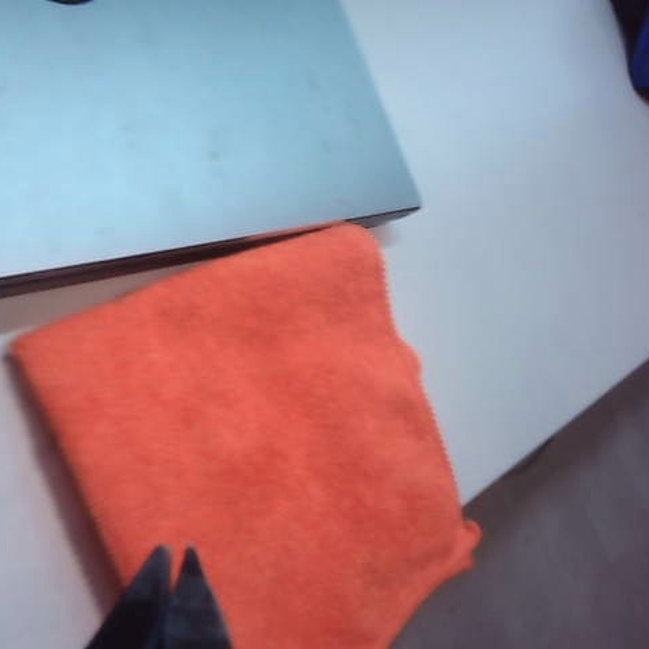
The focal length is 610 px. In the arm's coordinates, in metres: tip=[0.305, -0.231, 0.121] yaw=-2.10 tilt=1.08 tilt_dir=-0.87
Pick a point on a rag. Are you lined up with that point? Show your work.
Rag: pixel (250, 433)
Going straight down, the gripper lands at: (9, 599)
Offset right in the picture: about 0.070 m
Offset up in the picture: about 0.057 m
Picture right, in the arm's axes = (cos(yaw), sin(yaw)) = (cos(-2.10), sin(-2.10)) = (-0.505, -0.863)
Picture up, in the arm's axes = (-sin(yaw), cos(yaw)) = (0.863, -0.505)
Move = offset right * picture right + offset up * picture up = 0.070 * (-0.505, -0.863) + 0.057 * (0.863, -0.505) = (0.014, -0.089) m
Goal = tip + move = (0.305, -0.231) + (0.014, -0.089) = (0.319, -0.320) m
Length of the move = sqrt(0.014^2 + (-0.089)^2) = 0.090 m
Lined up (within 0.02 m)? 0.090 >= 0.02, so no
